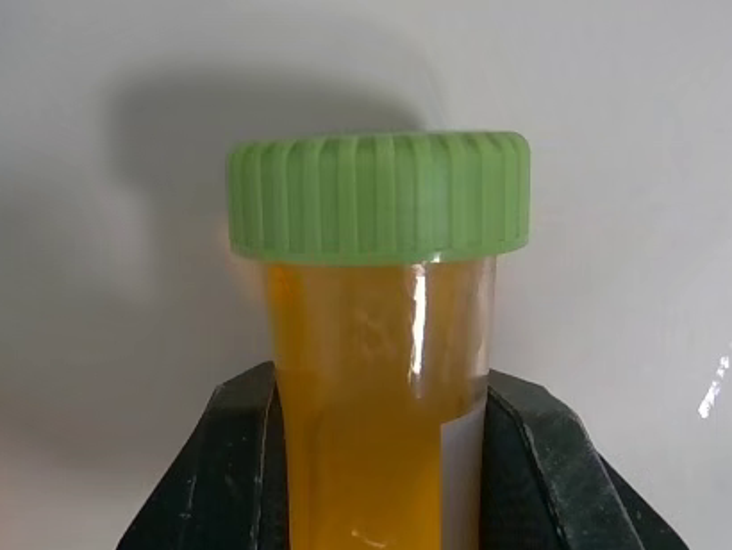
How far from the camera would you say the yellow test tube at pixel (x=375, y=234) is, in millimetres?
In camera coordinates, the yellow test tube at pixel (x=375, y=234) has a depth of 71 millimetres.

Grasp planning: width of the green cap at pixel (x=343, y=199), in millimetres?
The width of the green cap at pixel (x=343, y=199) is 13 millimetres.

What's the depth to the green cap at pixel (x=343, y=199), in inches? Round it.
The camera is separated from the green cap at pixel (x=343, y=199) by 3 inches.

